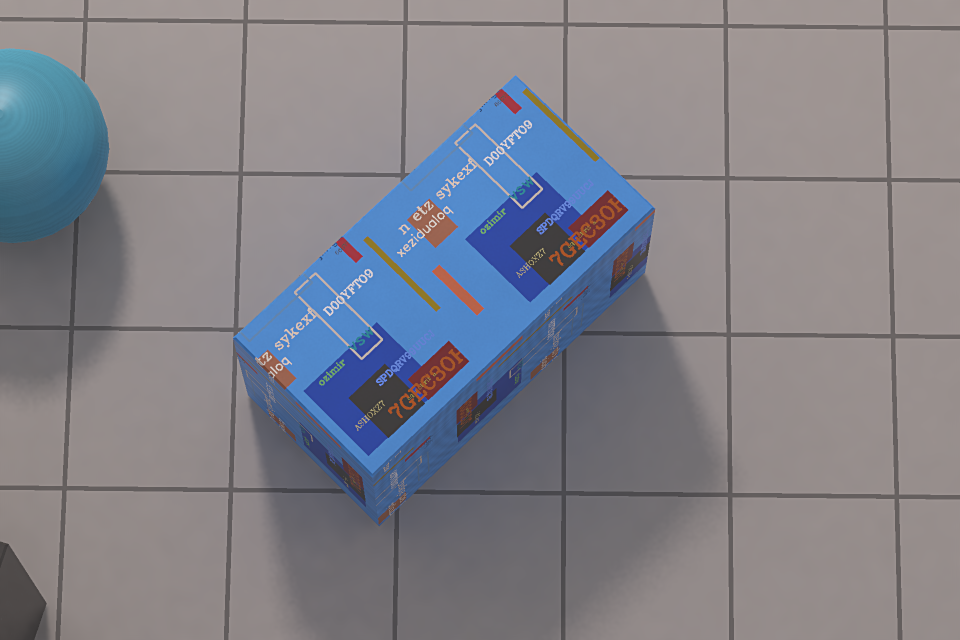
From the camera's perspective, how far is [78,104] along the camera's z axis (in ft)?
3.77

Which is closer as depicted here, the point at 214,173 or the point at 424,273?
the point at 424,273

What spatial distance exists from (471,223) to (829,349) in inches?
5.79

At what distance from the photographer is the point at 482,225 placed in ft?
3.66

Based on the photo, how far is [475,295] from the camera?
110.9 cm

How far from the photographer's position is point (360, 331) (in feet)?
3.63

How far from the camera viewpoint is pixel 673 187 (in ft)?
3.93

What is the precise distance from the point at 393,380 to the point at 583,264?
73mm

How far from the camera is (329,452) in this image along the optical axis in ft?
3.70

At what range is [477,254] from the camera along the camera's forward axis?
111.3 centimetres

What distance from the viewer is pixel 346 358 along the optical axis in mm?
1104

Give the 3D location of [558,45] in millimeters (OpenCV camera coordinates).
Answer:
(28, -98, 1213)

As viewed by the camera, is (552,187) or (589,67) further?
(589,67)

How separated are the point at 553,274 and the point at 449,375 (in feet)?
0.16

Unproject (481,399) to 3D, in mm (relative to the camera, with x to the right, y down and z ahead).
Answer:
(1, 27, 1135)

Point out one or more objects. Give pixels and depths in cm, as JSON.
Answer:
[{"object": "box", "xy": [446, 299], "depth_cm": 110.9}]

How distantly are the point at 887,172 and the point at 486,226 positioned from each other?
0.546 feet
